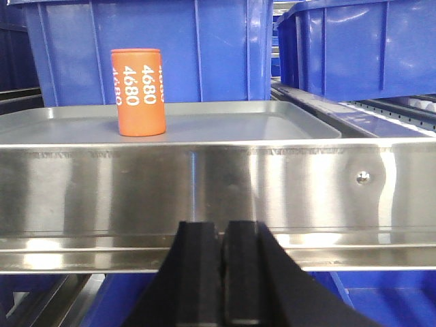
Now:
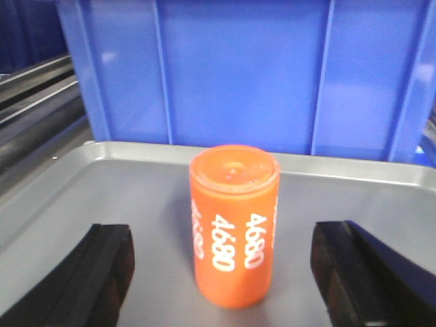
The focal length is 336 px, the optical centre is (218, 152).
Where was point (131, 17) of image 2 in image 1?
[75, 15]
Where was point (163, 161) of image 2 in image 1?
[99, 116]
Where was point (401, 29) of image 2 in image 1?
[236, 16]
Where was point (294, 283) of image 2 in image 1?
[180, 131]
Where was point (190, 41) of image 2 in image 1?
[115, 30]
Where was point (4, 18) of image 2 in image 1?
out of view
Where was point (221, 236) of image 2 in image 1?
[129, 81]
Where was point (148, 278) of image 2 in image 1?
[88, 135]
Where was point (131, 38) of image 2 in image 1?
[75, 29]
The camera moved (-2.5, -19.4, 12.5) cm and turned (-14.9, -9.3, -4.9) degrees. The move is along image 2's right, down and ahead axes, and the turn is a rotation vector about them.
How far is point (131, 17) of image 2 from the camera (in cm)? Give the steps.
Match in image 1: (75, 15)
Lens distortion: small
With the camera's turn undone = (75, 15) rotated by (14.9, 9.3, 4.9) degrees = (136, -101)
Disparity in y = -101 - 17 = -118 px
Pixels from centre = -101 - 152 = -253 px
Depth = (focal length * move down - pixels from centre * move ahead) / disparity = (336 * (-19.4) - (-253) * 12.5) / (-118) = (-6518.4 - (-3162.5)) / (-118) = -3355.9 / (-118) = 28.4 cm
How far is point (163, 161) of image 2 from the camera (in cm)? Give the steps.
Match in image 1: (99, 116)
Lens distortion: small
With the camera's turn undone = (99, 116) rotated by (14.9, 9.3, 4.9) degrees = (159, 18)
Disparity in y = 18 - 161 = -143 px
Pixels from centre = 18 - 152 = -134 px
Depth = (focal length * move down - pixels from centre * move ahead) / disparity = (336 * (-19.4) - (-134) * 12.5) / (-143) = (-6518.4 - (-1675)) / (-143) = -4843.4 / (-143) = 33.9 cm
